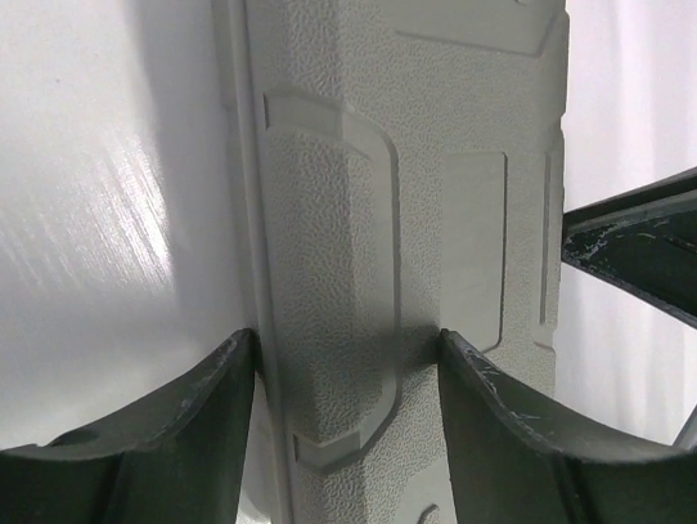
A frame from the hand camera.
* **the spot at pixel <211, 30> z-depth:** 13.7 cm
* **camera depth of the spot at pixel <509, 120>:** 15.1 cm
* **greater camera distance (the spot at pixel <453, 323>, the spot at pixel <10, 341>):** the spot at pixel <453, 323>
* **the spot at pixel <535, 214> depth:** 16.8 cm
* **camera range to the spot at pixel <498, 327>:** 16.4 cm
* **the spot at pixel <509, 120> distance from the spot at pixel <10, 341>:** 14.7 cm
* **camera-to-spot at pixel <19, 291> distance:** 11.5 cm
